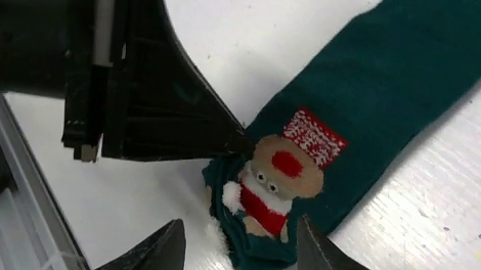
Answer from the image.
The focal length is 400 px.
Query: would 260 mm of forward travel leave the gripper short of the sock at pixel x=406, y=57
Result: No.
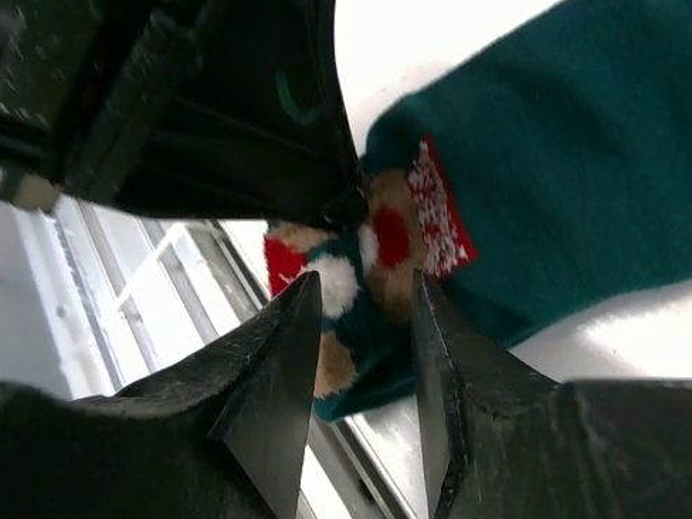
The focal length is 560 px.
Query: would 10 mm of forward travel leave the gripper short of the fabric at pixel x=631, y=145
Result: Yes.
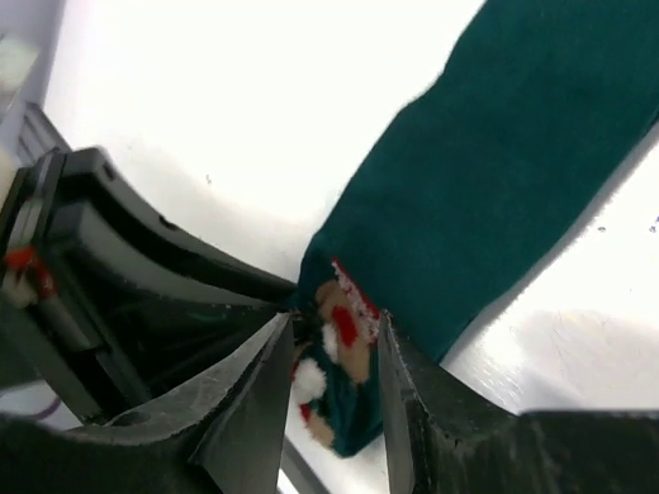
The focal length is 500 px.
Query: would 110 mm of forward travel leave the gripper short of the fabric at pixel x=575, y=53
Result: No.
